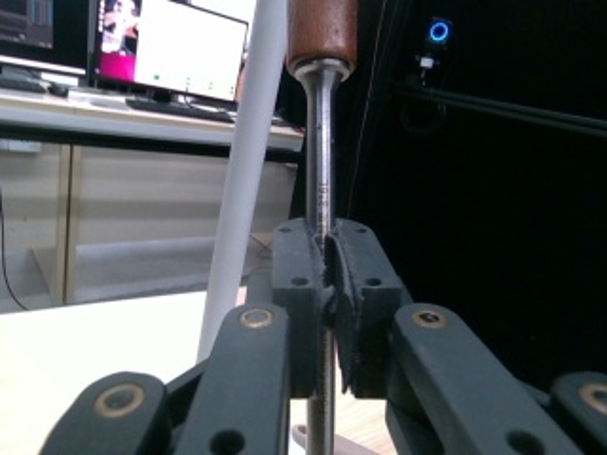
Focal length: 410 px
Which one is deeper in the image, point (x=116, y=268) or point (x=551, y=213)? point (x=116, y=268)
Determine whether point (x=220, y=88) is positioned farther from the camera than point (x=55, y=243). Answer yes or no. Yes.
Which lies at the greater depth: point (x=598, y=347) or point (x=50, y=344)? point (x=598, y=347)
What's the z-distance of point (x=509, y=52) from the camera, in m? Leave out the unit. 1.23
